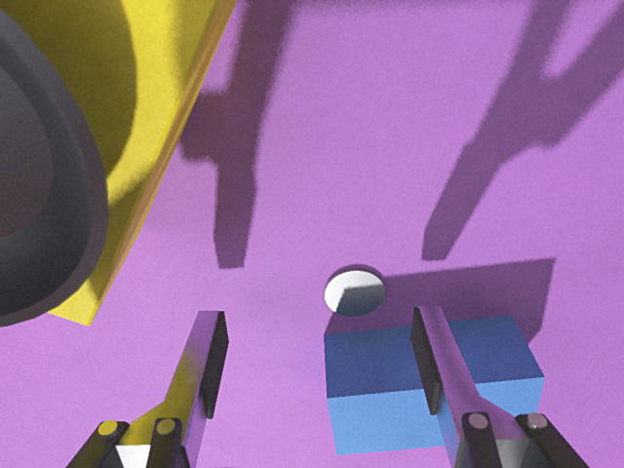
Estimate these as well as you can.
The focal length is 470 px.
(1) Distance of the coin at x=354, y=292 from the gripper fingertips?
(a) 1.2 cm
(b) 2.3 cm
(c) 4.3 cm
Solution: b
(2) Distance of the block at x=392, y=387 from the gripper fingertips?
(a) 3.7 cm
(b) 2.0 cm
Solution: a
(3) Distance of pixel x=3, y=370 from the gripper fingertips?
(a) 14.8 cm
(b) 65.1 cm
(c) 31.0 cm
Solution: a
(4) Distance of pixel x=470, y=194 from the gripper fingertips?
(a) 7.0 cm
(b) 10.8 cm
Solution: a
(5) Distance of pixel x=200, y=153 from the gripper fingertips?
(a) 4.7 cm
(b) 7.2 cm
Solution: b
